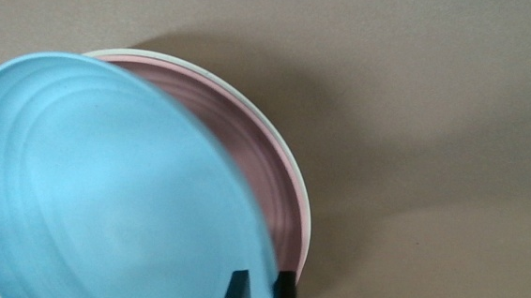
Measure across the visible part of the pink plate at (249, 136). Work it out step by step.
True span ~ 13.3 cm
Opposite edges: (144, 51), (310, 233)
Span in the image = sqrt((310 - 144)**2 + (233 - 51)**2) = 246 px
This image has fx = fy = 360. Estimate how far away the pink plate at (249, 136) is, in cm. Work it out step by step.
Distance = focal length * true span / span in the image = 360 * 13.3 / 246 = 19.5 cm
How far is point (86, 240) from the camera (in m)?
0.189
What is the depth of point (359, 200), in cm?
22.3
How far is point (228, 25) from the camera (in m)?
0.198
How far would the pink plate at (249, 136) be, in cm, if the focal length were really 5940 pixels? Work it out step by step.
Distance = focal length * true span / span in the image = 5940 * 13.3 / 246 = 321.1 cm
